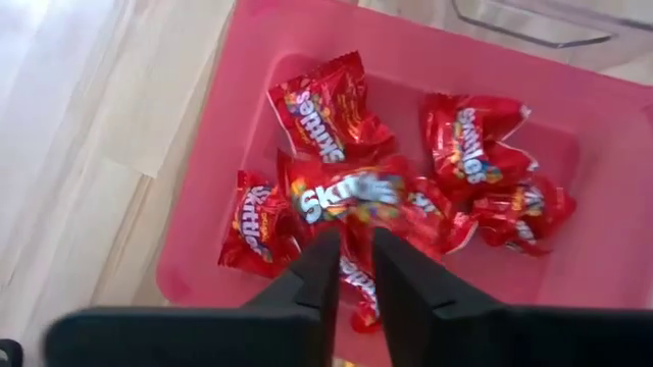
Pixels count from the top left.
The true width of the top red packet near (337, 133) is 57 mm.
